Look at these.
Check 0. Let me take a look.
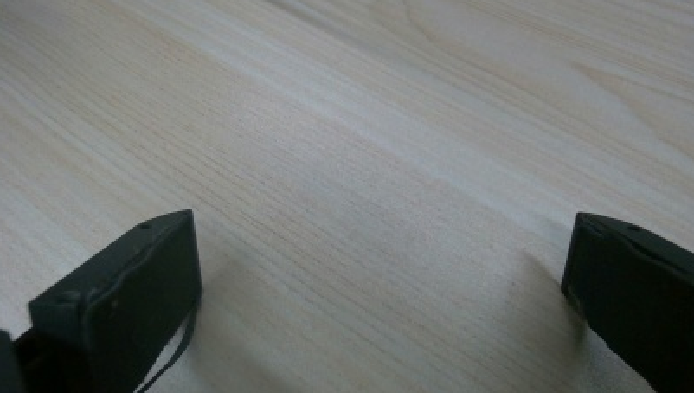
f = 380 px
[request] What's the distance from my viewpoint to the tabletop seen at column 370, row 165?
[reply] 115 mm
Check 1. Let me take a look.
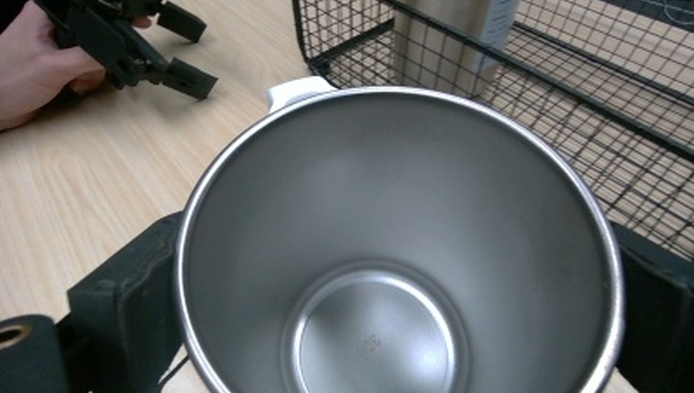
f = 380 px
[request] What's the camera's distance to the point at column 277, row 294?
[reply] 96 mm
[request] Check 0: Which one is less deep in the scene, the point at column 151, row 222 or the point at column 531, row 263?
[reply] the point at column 151, row 222
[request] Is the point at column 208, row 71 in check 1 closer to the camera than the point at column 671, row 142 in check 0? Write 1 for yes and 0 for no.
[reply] 0
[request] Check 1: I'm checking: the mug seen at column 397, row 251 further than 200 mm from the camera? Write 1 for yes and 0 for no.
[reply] 0
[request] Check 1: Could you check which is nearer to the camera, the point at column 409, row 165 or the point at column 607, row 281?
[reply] the point at column 607, row 281
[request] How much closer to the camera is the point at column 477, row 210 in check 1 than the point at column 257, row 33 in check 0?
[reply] 50 mm
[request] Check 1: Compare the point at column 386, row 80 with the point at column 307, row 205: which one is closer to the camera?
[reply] the point at column 307, row 205
